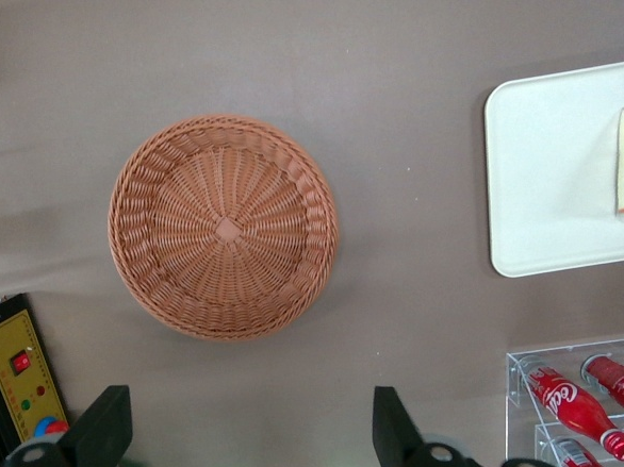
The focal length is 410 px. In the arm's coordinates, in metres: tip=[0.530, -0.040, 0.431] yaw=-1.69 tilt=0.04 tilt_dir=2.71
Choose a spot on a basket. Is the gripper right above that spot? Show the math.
Basket: at (224, 227)
Going straight down, the gripper lands at: (279, 237)
Error right in the picture ≈ -0.075 m
Error up in the picture ≈ 0.015 m
Picture right, in the arm's axes = (cos(yaw), sin(yaw)) = (cos(-1.69), sin(-1.69)) = (-0.119, -0.993)
Picture up, in the arm's axes = (-sin(yaw), cos(yaw)) = (0.993, -0.119)
Move = error right × picture right + error up × picture up = -0.075 × (-0.119, -0.993) + 0.015 × (0.993, -0.119) = (0.024, 0.073) m
Target = tip + move = (0.530, -0.040) + (0.024, 0.073) = (0.554, 0.033) m
Length of the move = √(0.024² + 0.073²) = 0.077 m
Lined up (within 0.02 m)? 0.077 ≥ 0.02, so no
